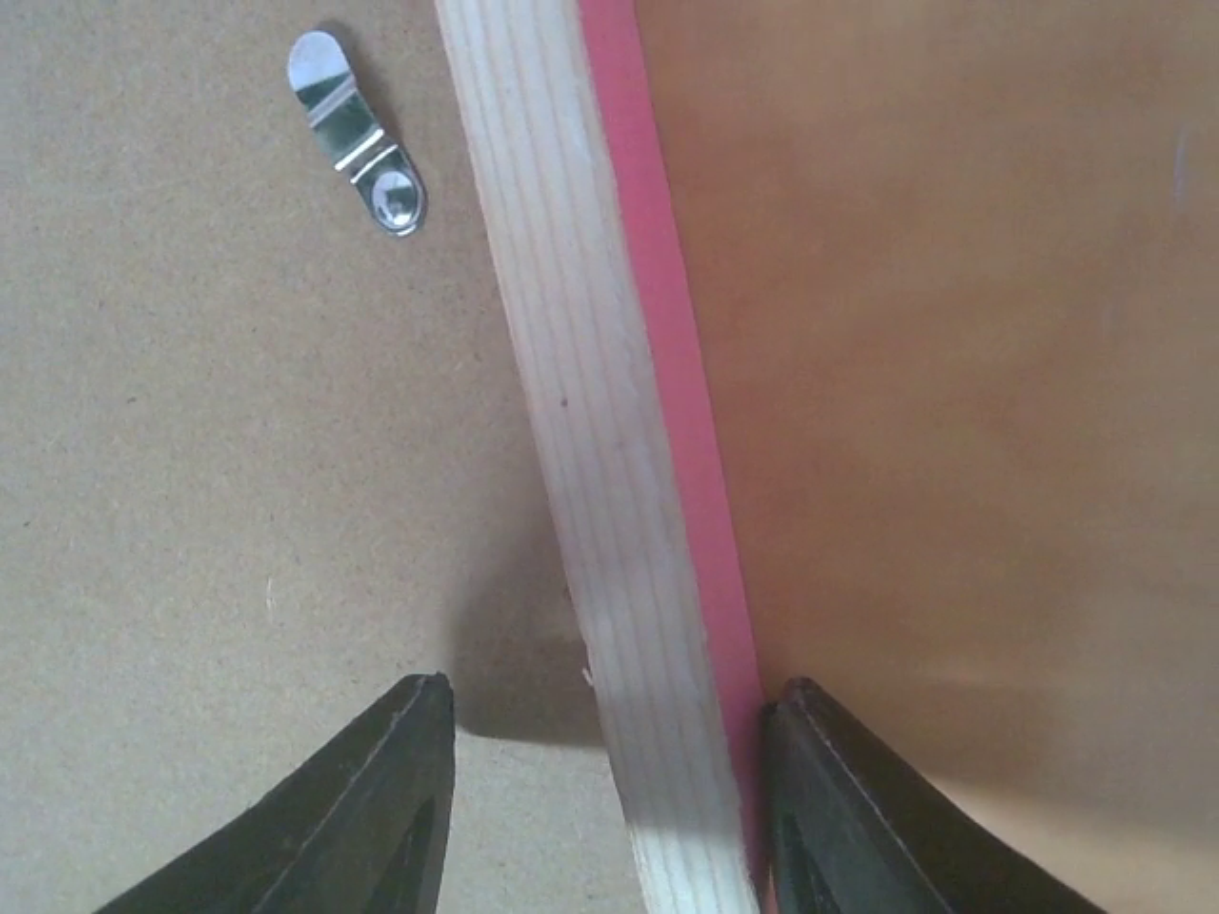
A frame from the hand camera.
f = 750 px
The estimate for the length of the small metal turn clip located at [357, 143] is 1.1 inches.
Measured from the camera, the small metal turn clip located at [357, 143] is 3.8 inches away.
